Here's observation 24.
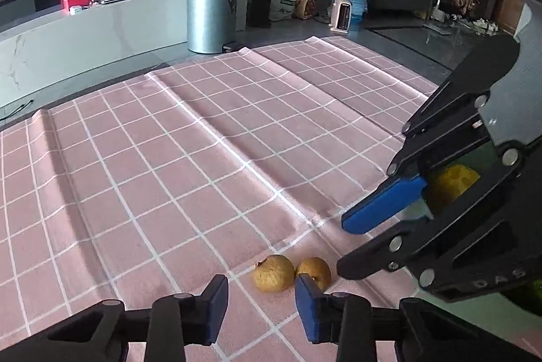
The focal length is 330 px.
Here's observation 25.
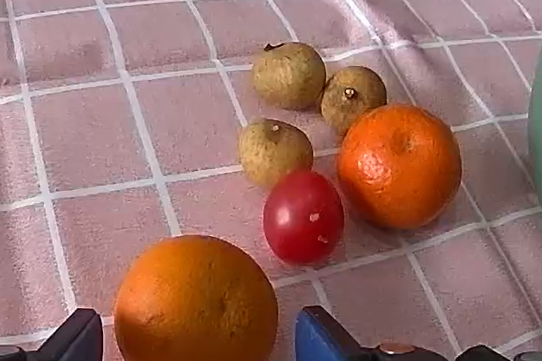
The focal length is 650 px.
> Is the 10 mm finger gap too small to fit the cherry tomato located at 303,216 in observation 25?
yes
